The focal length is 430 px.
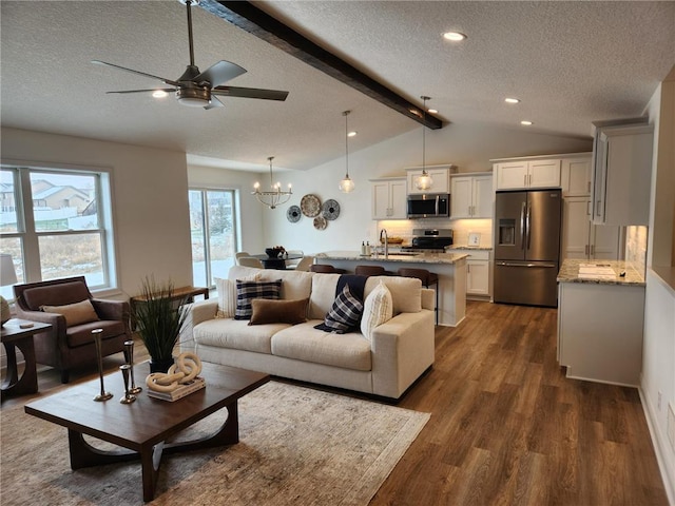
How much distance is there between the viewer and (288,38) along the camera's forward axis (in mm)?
3584

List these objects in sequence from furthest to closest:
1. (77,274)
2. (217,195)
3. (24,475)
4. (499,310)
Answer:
(217,195) > (499,310) > (77,274) > (24,475)

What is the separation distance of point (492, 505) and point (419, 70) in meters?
3.54

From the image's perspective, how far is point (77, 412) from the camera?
7.74 feet

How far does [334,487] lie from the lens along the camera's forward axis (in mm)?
2332

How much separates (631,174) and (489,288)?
11.9 ft

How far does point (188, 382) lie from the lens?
8.54 ft

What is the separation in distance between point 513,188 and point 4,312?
6583 mm

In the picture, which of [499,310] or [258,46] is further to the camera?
[499,310]

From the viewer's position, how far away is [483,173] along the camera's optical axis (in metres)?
7.11

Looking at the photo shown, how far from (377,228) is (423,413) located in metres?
5.57

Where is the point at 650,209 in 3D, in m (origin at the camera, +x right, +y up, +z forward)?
(2.53, 0.35, 3.45)

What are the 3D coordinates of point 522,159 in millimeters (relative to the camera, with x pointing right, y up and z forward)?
(2870, 1447, 6609)

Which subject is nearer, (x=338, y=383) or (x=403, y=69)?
(x=338, y=383)

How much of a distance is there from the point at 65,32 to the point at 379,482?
11.9 feet

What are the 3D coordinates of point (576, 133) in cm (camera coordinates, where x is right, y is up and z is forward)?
(340, 170, 607)

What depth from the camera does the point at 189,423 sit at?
2268 mm

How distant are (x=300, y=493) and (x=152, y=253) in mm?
4413

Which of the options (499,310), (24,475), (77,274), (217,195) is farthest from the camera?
(217,195)

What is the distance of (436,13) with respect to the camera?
2.60 m

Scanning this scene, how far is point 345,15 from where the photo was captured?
3.04 m

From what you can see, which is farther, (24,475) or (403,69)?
(403,69)

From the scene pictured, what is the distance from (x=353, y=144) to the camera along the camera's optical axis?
26.4 ft
